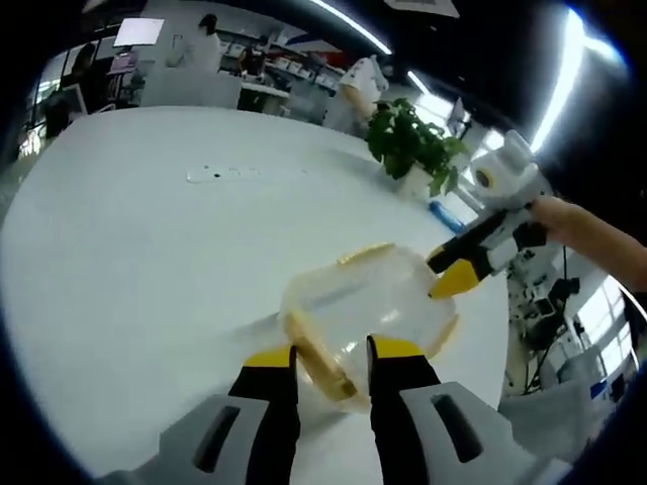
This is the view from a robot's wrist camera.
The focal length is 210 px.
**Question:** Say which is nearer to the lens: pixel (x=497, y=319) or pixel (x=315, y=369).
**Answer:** pixel (x=315, y=369)

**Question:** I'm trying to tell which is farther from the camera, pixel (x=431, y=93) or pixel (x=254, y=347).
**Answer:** pixel (x=431, y=93)

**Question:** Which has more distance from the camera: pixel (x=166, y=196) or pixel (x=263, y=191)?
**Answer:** pixel (x=263, y=191)

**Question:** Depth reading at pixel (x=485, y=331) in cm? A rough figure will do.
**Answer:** 31

